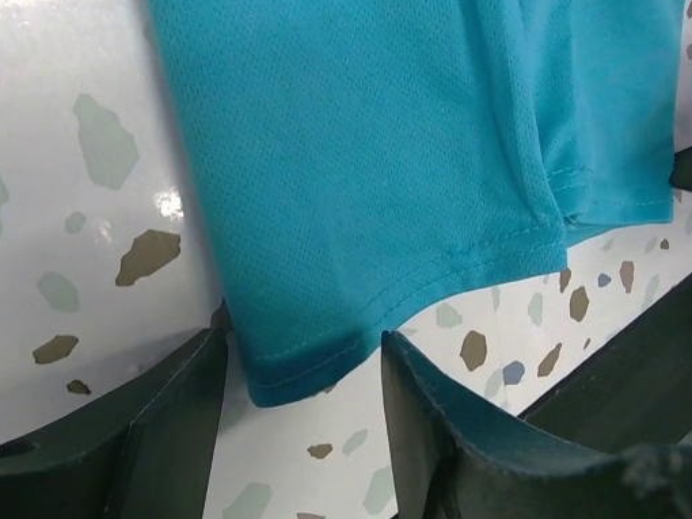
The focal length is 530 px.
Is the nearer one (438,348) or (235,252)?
(235,252)

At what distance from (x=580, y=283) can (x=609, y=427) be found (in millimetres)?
97

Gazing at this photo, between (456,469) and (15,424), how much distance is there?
4.44 inches

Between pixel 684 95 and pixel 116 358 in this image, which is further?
pixel 684 95

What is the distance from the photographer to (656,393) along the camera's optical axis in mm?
314

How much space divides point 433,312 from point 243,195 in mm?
94

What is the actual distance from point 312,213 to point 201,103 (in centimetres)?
4.1

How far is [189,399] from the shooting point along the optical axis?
0.10 meters

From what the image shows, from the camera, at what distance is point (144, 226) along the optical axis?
0.434 feet

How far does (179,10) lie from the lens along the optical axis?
0.12 meters

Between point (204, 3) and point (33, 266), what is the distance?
0.241 feet

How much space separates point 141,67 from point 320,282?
0.07 metres

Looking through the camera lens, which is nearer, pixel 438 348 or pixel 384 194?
pixel 384 194

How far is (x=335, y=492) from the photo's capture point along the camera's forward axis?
0.634 feet

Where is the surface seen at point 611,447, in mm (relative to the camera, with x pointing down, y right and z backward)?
(105, 148, -298)

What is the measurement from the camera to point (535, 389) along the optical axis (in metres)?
0.25

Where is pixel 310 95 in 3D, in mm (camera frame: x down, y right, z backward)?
(-44, -10, -142)

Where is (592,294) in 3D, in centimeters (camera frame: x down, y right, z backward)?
(1.7, 11.9, -25.9)

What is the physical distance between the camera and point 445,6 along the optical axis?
0.15 metres

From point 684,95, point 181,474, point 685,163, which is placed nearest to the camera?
point 181,474

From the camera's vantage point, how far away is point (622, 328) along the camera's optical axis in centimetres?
28.4

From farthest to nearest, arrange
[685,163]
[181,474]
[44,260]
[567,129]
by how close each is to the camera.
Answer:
[685,163], [567,129], [44,260], [181,474]

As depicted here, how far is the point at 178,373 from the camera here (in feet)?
0.35
